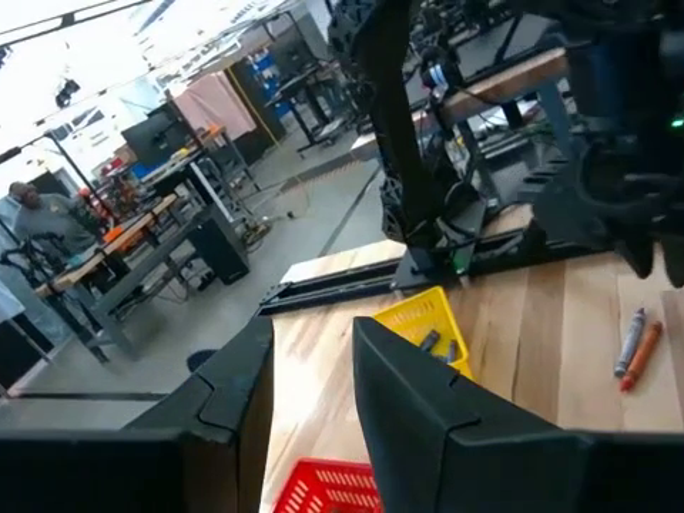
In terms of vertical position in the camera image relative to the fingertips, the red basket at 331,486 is further down.
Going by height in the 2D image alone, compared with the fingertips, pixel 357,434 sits lower.
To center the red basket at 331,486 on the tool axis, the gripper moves 4.5 centimetres to the right and 31.5 centimetres down.
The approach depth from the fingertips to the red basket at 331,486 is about 26.0 centimetres.
